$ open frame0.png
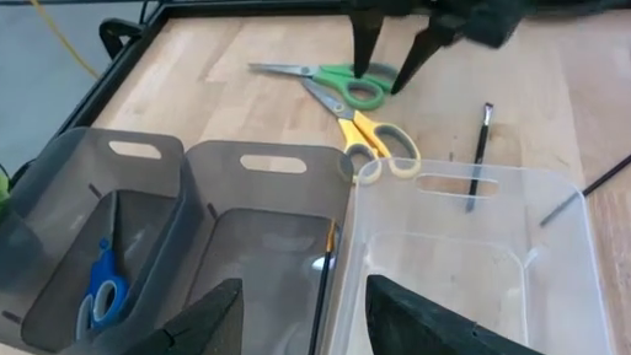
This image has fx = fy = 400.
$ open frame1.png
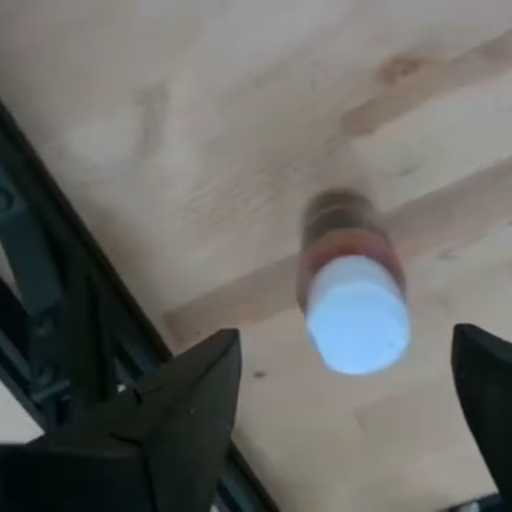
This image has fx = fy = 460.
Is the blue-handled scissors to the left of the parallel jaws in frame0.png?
Yes.

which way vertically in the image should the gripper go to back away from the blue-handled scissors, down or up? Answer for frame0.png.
Up.

